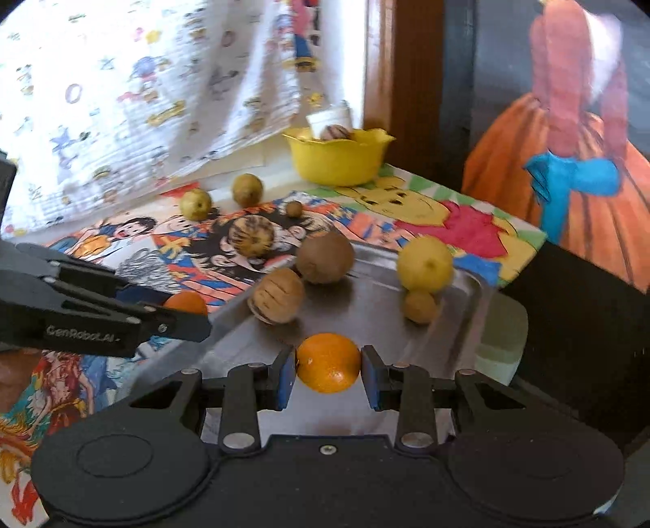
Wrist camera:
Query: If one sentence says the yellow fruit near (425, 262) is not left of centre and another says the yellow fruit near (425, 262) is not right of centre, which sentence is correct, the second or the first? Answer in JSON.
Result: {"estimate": "the first"}
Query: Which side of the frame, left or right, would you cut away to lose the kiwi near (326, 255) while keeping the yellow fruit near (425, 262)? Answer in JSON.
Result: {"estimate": "left"}
